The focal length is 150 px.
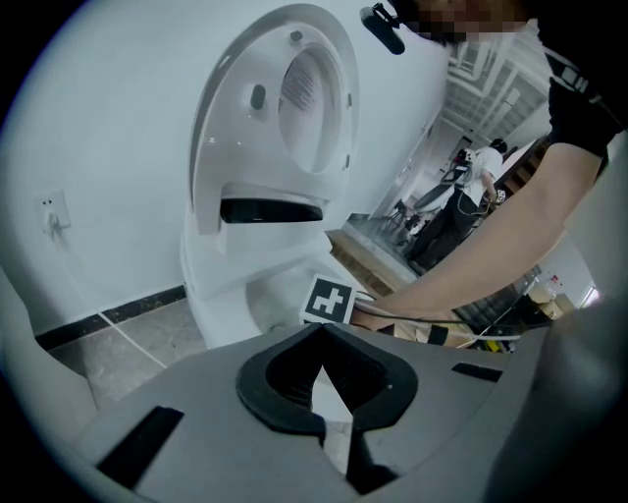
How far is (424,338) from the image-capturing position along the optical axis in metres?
0.981

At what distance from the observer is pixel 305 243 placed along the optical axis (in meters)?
0.401

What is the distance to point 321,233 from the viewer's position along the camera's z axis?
1.577ft

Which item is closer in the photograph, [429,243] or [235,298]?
[235,298]

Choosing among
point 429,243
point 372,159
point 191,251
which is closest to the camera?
point 191,251

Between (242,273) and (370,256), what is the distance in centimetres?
115.4

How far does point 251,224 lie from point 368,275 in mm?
975

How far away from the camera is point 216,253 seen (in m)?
0.218

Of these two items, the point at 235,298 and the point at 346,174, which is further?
the point at 346,174

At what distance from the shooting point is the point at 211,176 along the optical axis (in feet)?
0.508

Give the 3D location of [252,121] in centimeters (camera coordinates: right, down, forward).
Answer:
(-8.4, -16.9, 14.9)

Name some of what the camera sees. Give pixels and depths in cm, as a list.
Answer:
- toilet (227,285): 21.9 cm

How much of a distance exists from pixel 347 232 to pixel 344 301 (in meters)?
1.276

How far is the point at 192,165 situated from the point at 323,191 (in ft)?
0.932

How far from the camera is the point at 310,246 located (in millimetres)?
416

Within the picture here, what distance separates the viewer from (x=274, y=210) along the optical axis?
0.288 metres

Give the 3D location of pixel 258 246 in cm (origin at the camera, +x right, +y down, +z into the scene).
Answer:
(-11.2, -0.9, 27.3)

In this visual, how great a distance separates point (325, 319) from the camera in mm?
176
